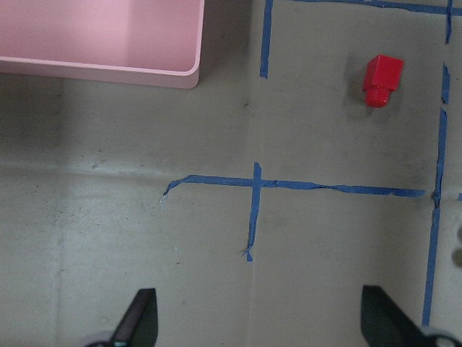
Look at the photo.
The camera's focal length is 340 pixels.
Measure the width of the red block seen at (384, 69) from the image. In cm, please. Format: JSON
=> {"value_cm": 3.7}
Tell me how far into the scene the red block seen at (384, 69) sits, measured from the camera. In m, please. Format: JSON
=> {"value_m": 0.398}
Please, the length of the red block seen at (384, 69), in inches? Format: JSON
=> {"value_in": 2.4}
